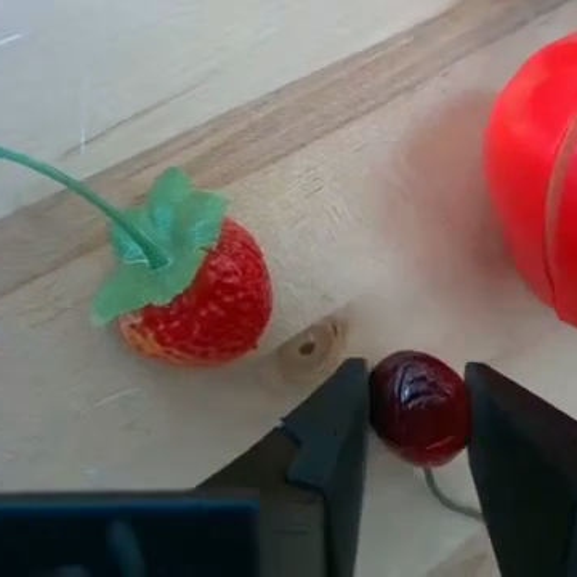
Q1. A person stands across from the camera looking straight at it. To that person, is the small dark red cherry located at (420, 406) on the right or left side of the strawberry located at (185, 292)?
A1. Left

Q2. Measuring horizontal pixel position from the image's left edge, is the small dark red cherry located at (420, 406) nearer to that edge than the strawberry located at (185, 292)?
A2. No

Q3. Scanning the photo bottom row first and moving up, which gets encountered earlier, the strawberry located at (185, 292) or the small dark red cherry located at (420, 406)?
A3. The small dark red cherry

